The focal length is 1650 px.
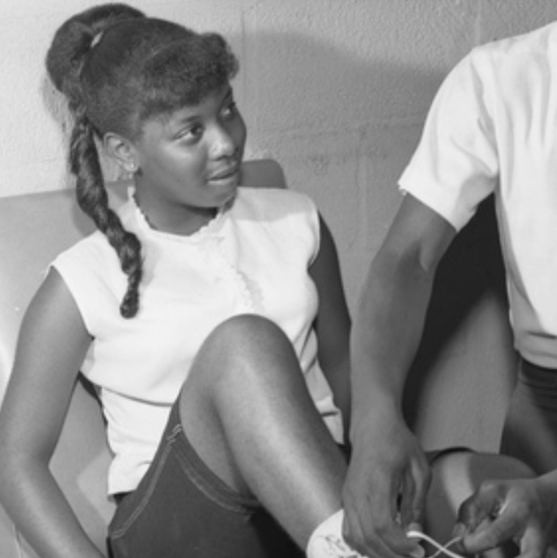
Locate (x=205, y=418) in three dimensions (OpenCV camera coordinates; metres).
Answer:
(-0.09, 0.17, 1.97)

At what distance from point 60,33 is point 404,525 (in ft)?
2.73

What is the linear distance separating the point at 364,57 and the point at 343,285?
351 millimetres

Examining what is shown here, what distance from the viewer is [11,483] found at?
6.71 feet

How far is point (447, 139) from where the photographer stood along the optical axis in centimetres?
219

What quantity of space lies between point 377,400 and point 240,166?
45 cm

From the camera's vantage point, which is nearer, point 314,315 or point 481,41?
point 314,315

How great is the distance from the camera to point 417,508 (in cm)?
182

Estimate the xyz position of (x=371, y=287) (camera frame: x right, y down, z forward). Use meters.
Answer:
(0.12, 0.01, 2.12)

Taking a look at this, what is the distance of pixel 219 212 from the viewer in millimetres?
2173

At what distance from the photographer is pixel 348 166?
256cm

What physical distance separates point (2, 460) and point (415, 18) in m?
0.98

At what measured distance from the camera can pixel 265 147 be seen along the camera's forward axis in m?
2.47

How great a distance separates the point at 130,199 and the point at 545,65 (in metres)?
0.58

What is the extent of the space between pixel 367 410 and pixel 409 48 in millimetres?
812

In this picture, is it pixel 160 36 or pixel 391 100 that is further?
pixel 391 100

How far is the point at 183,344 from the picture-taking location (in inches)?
82.0

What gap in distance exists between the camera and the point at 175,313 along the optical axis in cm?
209

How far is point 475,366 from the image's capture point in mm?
2572

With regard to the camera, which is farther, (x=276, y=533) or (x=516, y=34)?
(x=516, y=34)

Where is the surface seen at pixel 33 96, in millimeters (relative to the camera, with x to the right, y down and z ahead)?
(-333, -248, 2268)
